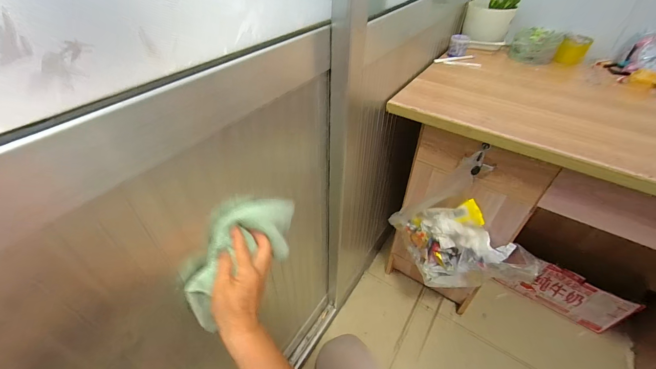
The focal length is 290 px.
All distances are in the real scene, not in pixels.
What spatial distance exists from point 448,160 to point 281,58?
46.4 cm

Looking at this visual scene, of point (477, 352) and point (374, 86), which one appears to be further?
point (477, 352)

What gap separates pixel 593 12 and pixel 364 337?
1.187 metres

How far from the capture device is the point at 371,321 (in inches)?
39.87

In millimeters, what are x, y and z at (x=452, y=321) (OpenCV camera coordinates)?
(430, 473, 1001)

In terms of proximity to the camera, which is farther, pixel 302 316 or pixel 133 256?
pixel 302 316

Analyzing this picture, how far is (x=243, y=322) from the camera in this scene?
36.2 centimetres

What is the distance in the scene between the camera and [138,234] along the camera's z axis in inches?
12.36

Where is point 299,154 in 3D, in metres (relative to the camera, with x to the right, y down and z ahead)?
(-0.051, -0.052, 0.511)

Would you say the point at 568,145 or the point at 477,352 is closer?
the point at 568,145

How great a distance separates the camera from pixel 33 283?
25.2 centimetres

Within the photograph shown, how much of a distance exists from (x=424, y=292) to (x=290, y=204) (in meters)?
0.780

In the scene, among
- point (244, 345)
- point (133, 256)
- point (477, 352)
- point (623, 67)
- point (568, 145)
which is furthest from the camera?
point (477, 352)

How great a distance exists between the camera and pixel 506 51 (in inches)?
34.05

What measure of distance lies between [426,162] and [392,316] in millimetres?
586

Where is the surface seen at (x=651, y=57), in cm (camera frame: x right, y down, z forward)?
(81.6, -32.1, 72.9)

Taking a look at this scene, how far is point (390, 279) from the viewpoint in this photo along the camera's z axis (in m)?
1.078

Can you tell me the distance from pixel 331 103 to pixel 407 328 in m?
0.826

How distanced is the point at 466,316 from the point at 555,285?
0.306 meters

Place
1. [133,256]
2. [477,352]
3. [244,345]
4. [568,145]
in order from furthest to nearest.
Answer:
[477,352] > [568,145] > [244,345] > [133,256]

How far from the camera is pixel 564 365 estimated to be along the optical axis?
0.981 metres

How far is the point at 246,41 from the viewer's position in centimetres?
33.2

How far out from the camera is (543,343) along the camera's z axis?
1031 mm
